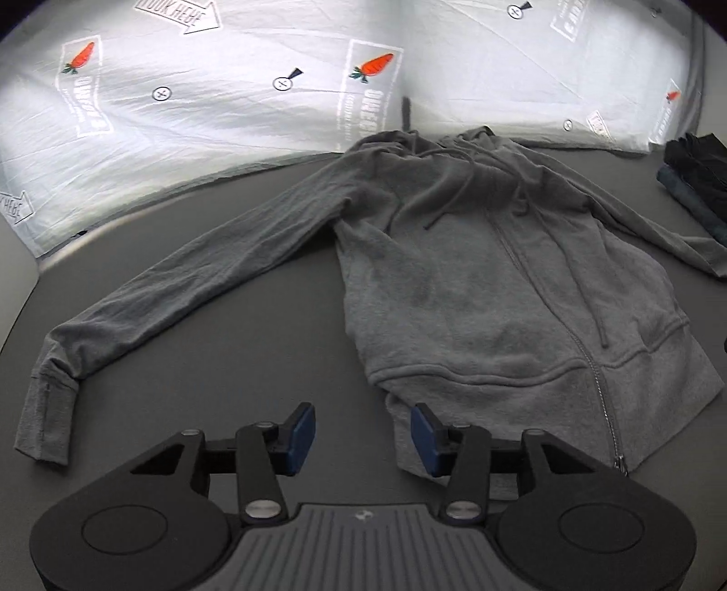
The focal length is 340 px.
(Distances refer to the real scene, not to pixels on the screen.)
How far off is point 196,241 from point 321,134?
27.6cm

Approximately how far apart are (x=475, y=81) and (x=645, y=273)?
1.389 feet

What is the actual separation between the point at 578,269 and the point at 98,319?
1.678 feet

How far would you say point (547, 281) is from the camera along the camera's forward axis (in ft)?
0.939

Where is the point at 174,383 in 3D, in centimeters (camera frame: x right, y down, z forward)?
(-15.6, 4.4, 24.9)

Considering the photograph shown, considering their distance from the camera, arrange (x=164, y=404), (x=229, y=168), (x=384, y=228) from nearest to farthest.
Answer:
(x=164, y=404) → (x=384, y=228) → (x=229, y=168)

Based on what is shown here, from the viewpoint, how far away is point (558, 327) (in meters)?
0.245

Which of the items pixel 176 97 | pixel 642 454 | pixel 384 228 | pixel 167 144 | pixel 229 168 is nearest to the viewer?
pixel 642 454

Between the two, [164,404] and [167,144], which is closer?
[164,404]

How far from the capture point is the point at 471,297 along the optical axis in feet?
0.893

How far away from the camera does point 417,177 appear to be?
0.377 m

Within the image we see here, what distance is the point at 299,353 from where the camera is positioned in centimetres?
26.2

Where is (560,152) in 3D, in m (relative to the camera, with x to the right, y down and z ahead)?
(0.405, -0.365, 0.542)

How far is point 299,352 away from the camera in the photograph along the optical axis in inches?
10.34

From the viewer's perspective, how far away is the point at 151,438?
0.217 metres

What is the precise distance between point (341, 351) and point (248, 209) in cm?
28.2

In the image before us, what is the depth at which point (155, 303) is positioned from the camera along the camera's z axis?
31.4 centimetres

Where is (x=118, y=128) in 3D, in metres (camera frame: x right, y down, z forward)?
(-0.398, -0.329, 0.371)

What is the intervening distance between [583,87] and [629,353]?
63.4 centimetres

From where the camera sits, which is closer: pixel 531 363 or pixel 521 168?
pixel 531 363

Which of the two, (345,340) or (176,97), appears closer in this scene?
(345,340)

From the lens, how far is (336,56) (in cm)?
38.6

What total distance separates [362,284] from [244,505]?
0.745ft
